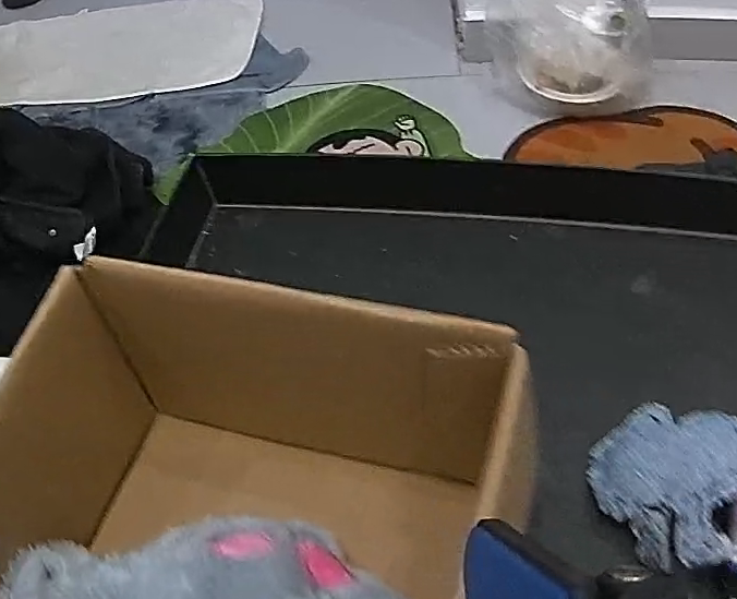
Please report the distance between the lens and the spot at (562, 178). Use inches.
13.2 in
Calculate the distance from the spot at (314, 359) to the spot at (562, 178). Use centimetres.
14.9 cm
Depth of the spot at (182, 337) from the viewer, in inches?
10.2 in
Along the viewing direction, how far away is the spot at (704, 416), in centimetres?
27.4 cm
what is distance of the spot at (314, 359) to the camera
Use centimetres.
24.8 cm
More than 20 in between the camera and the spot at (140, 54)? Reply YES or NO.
YES
